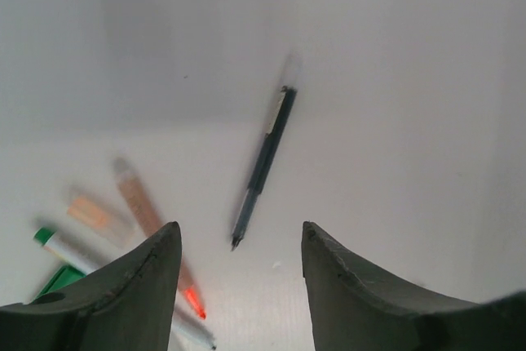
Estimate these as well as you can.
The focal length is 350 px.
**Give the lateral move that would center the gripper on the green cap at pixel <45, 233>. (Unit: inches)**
5 inches left

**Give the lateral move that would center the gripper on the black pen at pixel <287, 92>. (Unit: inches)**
1 inch right

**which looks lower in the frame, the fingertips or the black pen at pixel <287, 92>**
The fingertips

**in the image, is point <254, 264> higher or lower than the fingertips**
Lower

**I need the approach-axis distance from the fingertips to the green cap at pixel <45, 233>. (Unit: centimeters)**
Around 3 centimeters

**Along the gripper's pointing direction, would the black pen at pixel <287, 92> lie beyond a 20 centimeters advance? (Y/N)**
N

